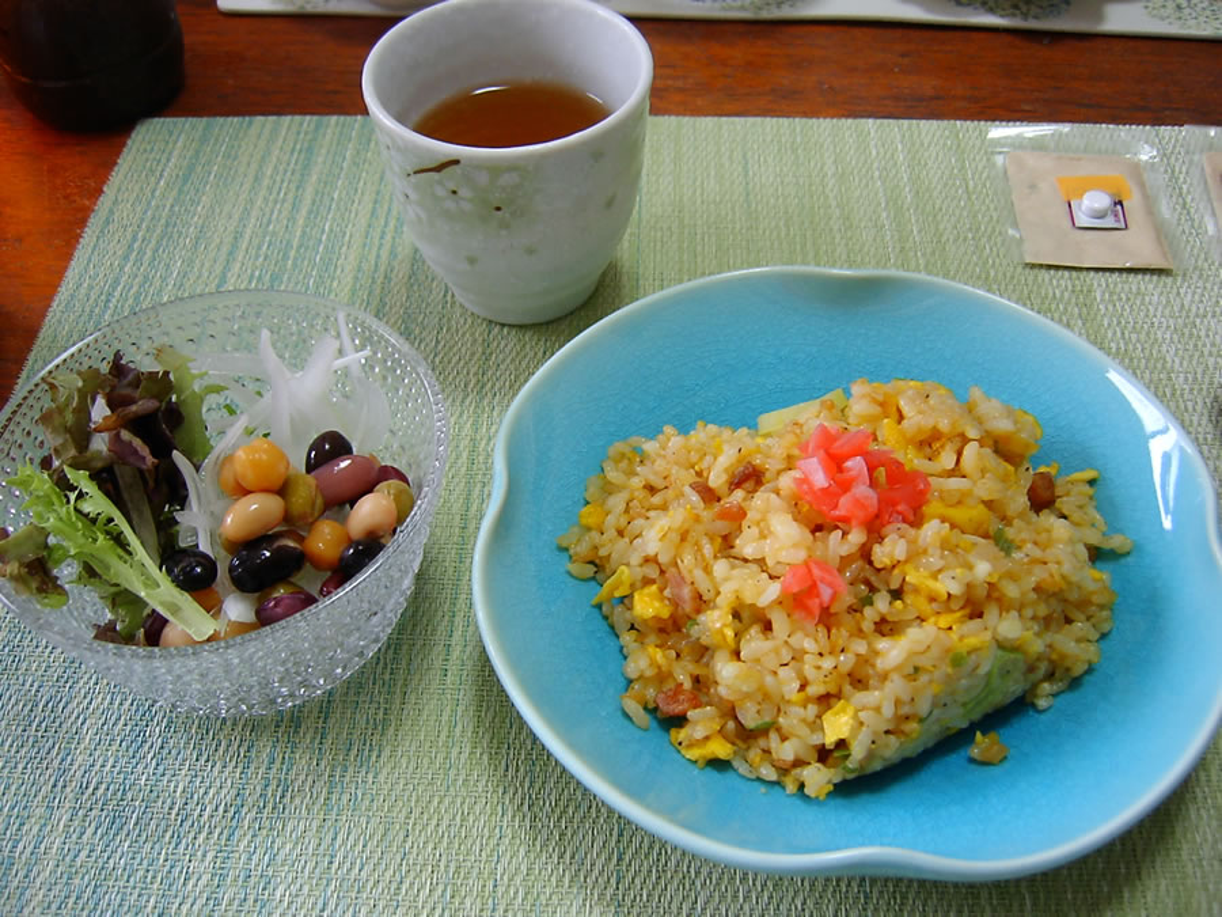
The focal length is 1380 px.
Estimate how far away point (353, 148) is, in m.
0.568
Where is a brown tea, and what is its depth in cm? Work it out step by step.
Pixel: (512, 114)
Edges: (413, 125), (606, 106)
Apparent span = √((606 - 413)² + (125 - 106)²) = 194 px
True span ≈ 6.6 cm
Depth = focal length · true span / apparent span = 1380 · 6.6 / 194 = 46.9 cm
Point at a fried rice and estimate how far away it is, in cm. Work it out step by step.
Pixel: (845, 584)
Edges: (596, 601), (1130, 544)
Apparent span = √((1130 - 596)² + (601 - 544)²) = 537 px
True span ≈ 14.4 cm
Depth = focal length · true span / apparent span = 1380 · 14.4 / 537 = 37.0 cm
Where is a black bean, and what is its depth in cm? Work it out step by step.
Pixel: (265, 561)
Edges: (230, 578), (300, 546)
Apparent span = √((300 - 230)² + (578 - 546)²) = 77 px
True span ≈ 2.1 cm
Depth = focal length · true span / apparent span = 1380 · 2.1 / 77 = 37.6 cm
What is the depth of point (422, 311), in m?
0.500
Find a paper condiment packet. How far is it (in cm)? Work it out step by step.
Pixel: (1063, 212)
Edges: (1006, 175), (1169, 254)
Apparent span = √((1169 - 1006)² + (254 - 175)²) = 181 px
True span ≈ 6.8 cm
Depth = focal length · true span / apparent span = 1380 · 6.8 / 181 = 51.8 cm
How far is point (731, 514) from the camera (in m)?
0.387
